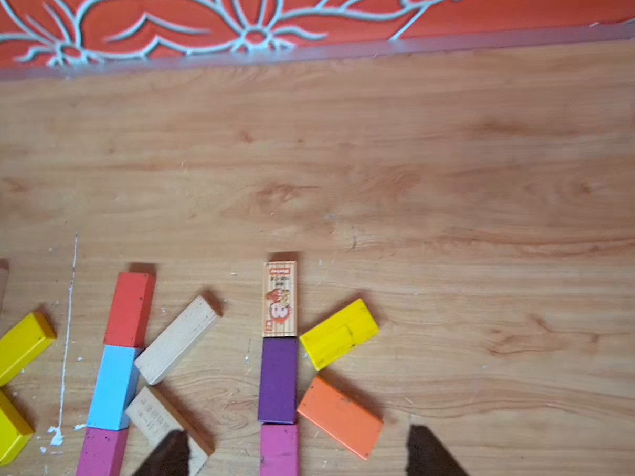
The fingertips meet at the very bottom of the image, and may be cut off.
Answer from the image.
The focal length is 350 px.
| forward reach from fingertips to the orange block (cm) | 12.7 |
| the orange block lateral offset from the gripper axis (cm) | right: 2.9 |
